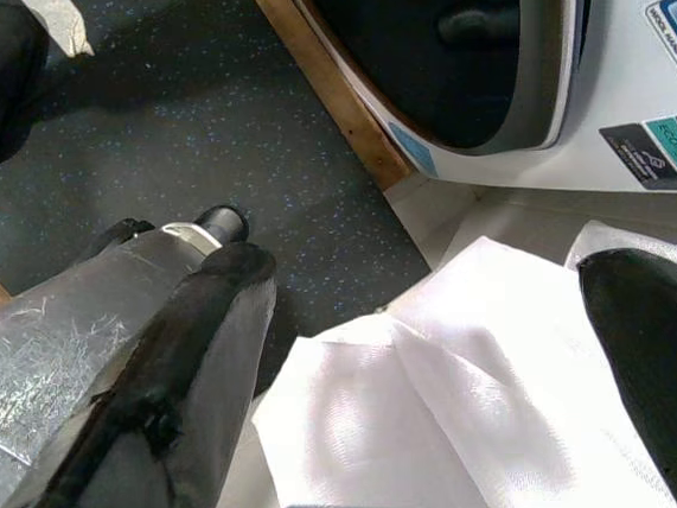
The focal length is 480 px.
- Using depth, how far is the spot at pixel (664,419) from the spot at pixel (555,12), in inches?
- Roughly 6.8 inches
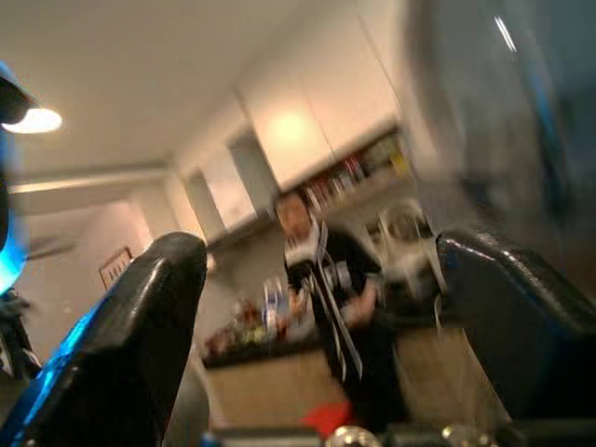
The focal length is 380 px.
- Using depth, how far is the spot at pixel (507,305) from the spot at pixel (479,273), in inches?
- Roughly 0.4 inches
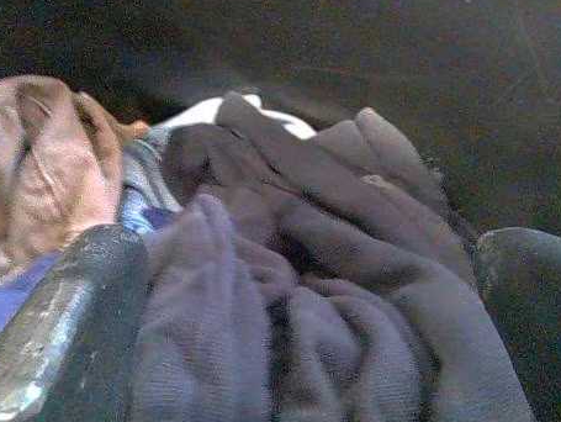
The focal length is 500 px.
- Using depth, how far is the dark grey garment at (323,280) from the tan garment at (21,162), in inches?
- Roughly 6.6 inches
